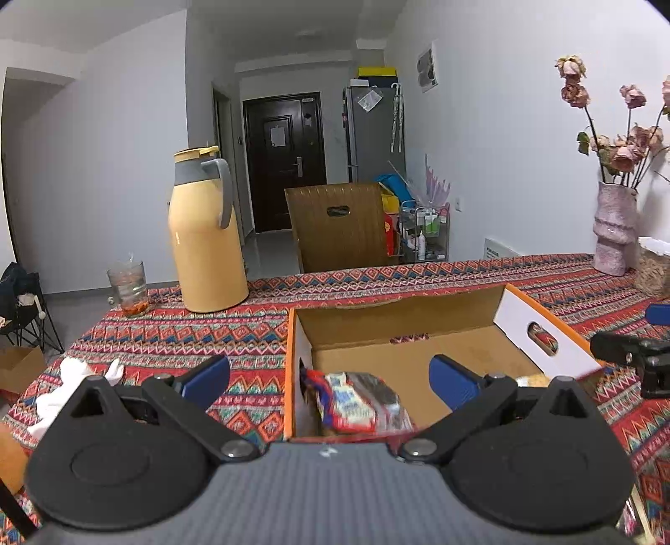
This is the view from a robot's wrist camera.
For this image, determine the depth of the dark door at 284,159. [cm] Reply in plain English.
The dark door at 284,159 lies at roughly 452.6cm from the camera.
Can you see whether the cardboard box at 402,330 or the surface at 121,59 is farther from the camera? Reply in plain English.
Looking at the cardboard box at 402,330 and the surface at 121,59, the one further back is the surface at 121,59.
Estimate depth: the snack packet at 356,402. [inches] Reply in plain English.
The range from the camera to the snack packet at 356,402 is 9.9in.
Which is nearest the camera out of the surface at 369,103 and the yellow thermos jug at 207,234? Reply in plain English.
Looking at the surface at 369,103 and the yellow thermos jug at 207,234, what sits nearer the lens is the yellow thermos jug at 207,234.
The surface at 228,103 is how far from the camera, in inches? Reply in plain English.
Measured from the camera, the surface at 228,103 is 138.2in away.
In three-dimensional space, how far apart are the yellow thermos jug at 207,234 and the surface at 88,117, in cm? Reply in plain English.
The segment joining the yellow thermos jug at 207,234 and the surface at 88,117 has a length of 302.5cm.
